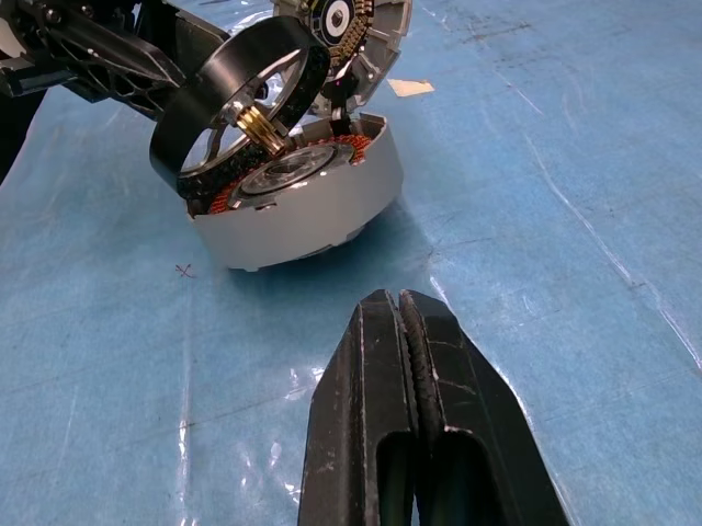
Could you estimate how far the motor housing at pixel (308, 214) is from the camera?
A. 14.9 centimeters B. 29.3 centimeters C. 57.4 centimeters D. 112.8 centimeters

A.

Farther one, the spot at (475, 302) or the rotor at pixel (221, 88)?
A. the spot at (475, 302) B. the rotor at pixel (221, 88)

A.

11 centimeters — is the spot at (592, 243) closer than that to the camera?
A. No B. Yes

A.

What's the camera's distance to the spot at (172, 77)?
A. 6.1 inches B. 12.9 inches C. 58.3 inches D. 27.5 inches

A.

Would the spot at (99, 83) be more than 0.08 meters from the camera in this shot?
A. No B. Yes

B.

